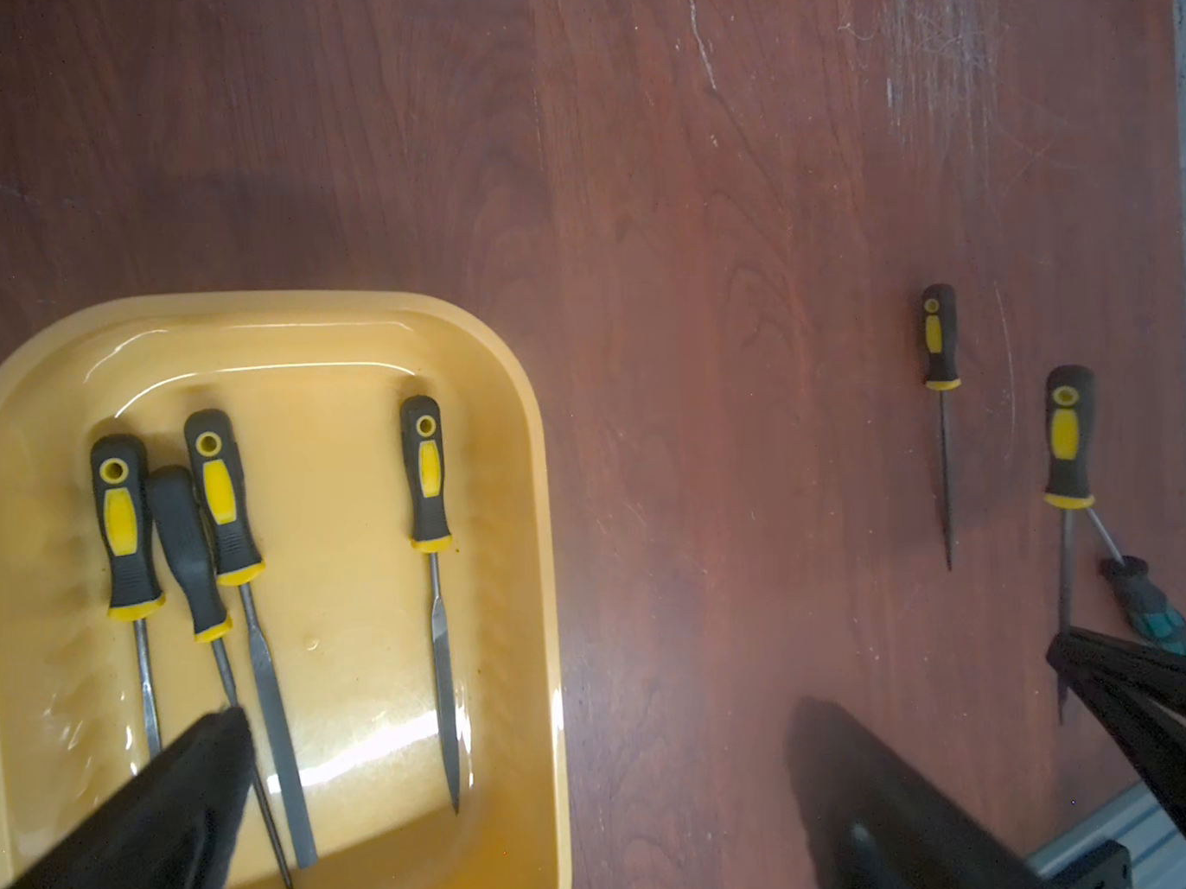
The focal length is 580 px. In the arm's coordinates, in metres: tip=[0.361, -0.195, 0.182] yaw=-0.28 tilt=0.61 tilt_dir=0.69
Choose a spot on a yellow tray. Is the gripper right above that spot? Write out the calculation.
Yellow tray: at (309, 365)
Where the gripper would land: (383, 527)
Error right in the image: about -0.030 m
Error up in the image: about 0.065 m
Image right, in the arm's axes = (cos(yaw), sin(yaw)) = (cos(-0.28), sin(-0.28)) = (0.961, -0.276)
Image up, in the arm's axes = (-sin(yaw), cos(yaw)) = (0.276, 0.961)
Move = error right * image right + error up * image up = -0.030 * (0.961, -0.276) + 0.065 * (0.276, 0.961) = (-0.011, 0.071) m
New position = tip + move = (0.361, -0.195) + (-0.011, 0.071) = (0.350, -0.124) m
Length of the move = sqrt((-0.011)^2 + 0.071^2) = 0.072 m
Lined up (within 0.02 m)? 0.072 >= 0.02, so no
